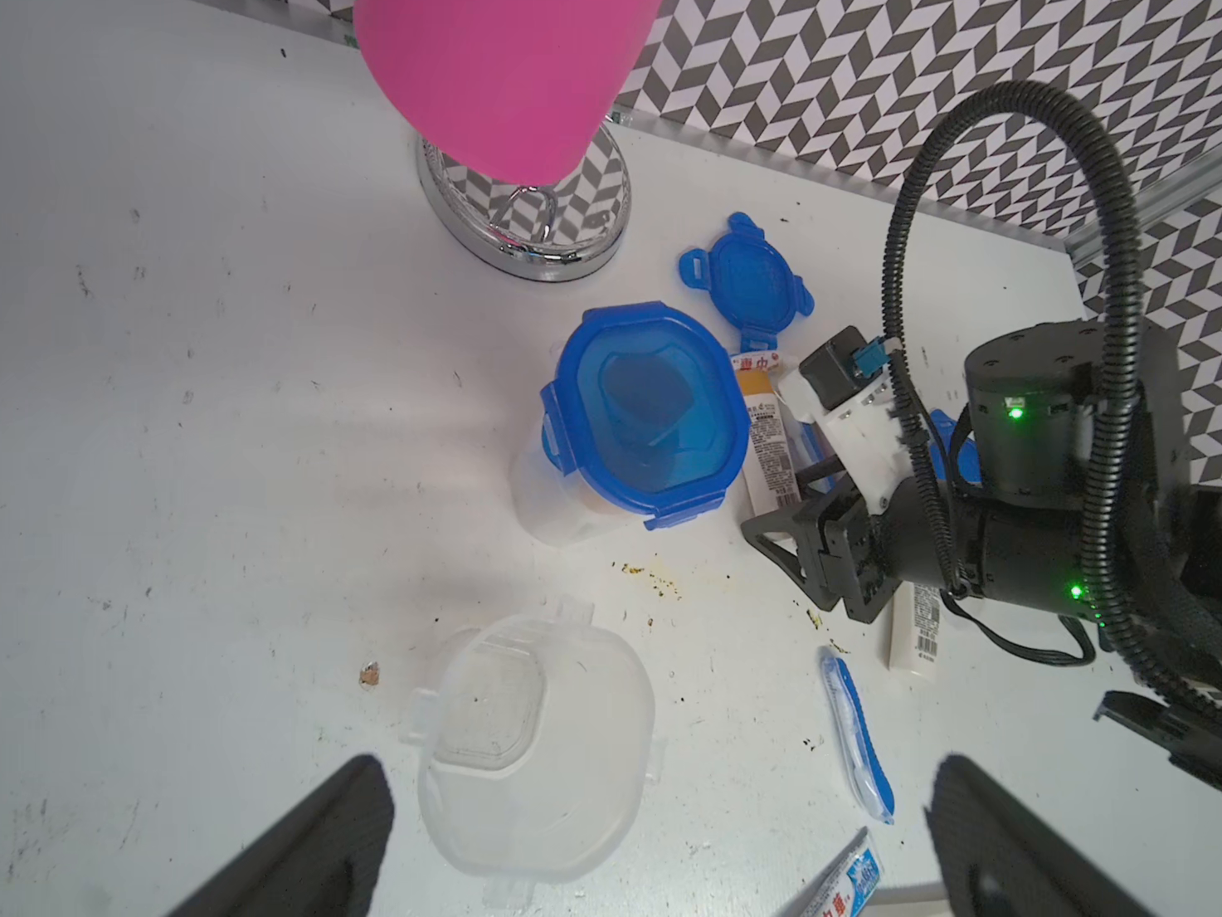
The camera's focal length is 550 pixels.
The blue lid at [649, 421] is approximately 8.5cm in width.
The distance between the lens and the blue lid at [649, 421] is 23.3cm.
